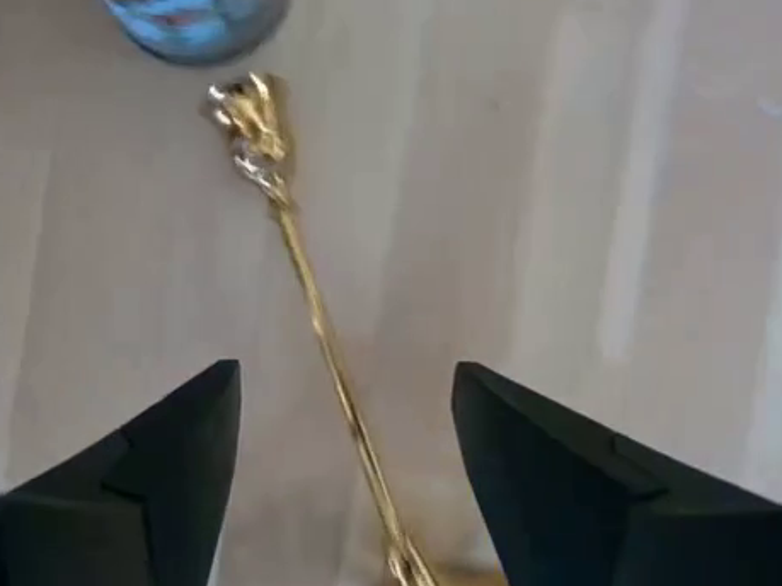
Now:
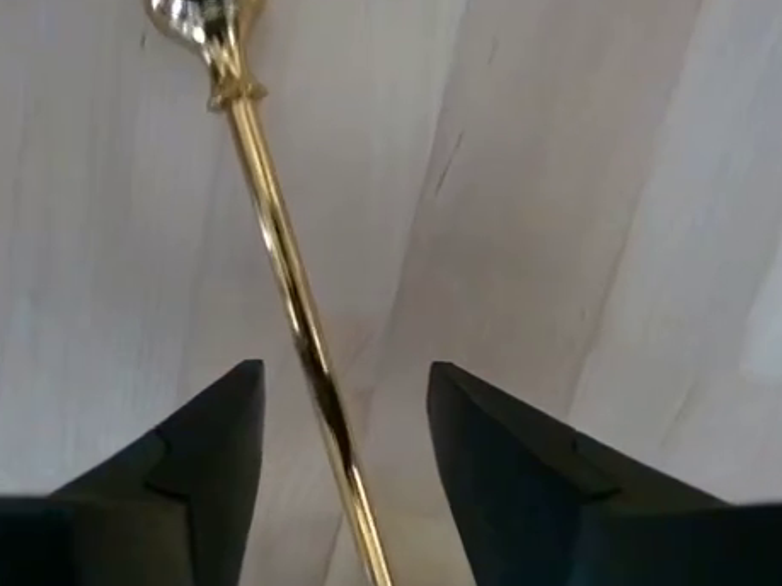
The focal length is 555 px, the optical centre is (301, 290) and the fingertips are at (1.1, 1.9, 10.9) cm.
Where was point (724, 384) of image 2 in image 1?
[587, 365]
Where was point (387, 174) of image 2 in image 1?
[365, 256]
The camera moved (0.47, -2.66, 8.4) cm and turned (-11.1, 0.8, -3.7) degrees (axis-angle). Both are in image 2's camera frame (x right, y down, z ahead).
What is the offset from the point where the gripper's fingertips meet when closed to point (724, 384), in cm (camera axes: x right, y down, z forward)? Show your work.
Match in image 1: (587, 365)
Lens distortion: small
Without the rotation = (587, 365) rotated by (11.1, -0.8, 3.7) degrees = (572, 275)
Parallax in x = 572 - 724 = -152 px
Pixels from centre = 572 - 301 = 271 px
Depth = (focal length * move right - pixels from centre * move ahead) / parallax = (555 * 0.47 - 271 * 8.4) / (-152) = (260.85 - 2276.4) / (-152) = -2015.55 / (-152) = 13.3 cm
Right of the camera ≈ 10.3 cm
Down from the camera ≈ 2.3 cm
Offset = (right, down, depth) - fingertips = (10.3, 2.3, 13.3) - (1.1, 1.9, 10.9) = (9.2, 0.4, 2.4) cm
Would the fingertips close on that exact spot? no
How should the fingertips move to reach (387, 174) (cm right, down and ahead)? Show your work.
Match in image 1: (365, 256)
Lens distortion: small
Without the rotation = (365, 256) rotated by (11.1, -0.8, 3.7) degrees = (365, 150)
Parallax in y = 150 - 174 = -24 px
Pixels from centre = 150 - 290 = -140 px
Depth = (focal length * move down - pixels from centre * move ahead) / parallax = (555 * (-2.66) - (-140) * 8.4) / (-24) = (-1476.3 - (-1176)) / (-24) = -300.3 / (-24) = 12.5 cm
Right of the camera = (x - centre x) * depth / focal length = (387 - 301) * 12.5 / 555 = 1.9 cm
Down from the camera = (y - centre y) * depth / focal length = (174 - 290) * 12.5 / 555 = -2.6 cm
Offset = (right, down, depth) - fingertips = (1.9, -2.6, 12.5) - (1.1, 1.9, 10.9) = (0.8, -4.5, 1.6) cm
Would the fingertips close on that exact spot? no
